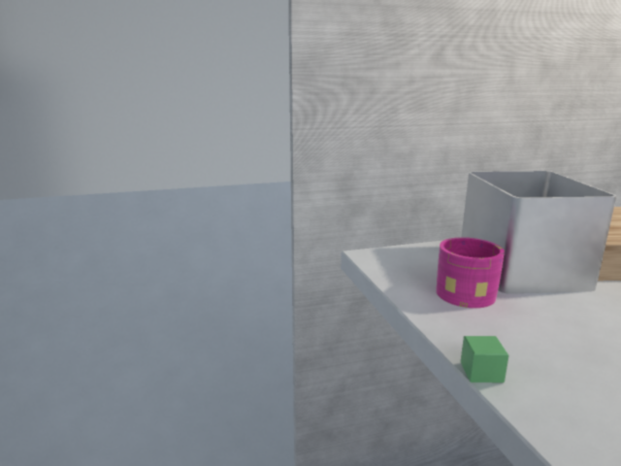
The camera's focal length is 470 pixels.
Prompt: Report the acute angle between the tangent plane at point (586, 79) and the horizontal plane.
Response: 90°.

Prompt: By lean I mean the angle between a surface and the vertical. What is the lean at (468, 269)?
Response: 0°.

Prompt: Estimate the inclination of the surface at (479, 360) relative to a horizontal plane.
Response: 90°.

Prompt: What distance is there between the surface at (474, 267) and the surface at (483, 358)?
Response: 13.7 cm.

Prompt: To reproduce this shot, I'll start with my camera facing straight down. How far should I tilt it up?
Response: 71°.

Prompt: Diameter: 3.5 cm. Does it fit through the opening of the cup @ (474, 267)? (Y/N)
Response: Y.

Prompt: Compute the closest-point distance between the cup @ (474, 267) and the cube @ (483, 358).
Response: 10.3 cm.

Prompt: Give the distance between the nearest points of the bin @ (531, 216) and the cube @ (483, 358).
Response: 15.4 cm.

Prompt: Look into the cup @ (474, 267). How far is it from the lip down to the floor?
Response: 5.5 cm.

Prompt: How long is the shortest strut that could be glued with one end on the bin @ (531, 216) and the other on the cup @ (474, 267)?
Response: 0.9 cm.

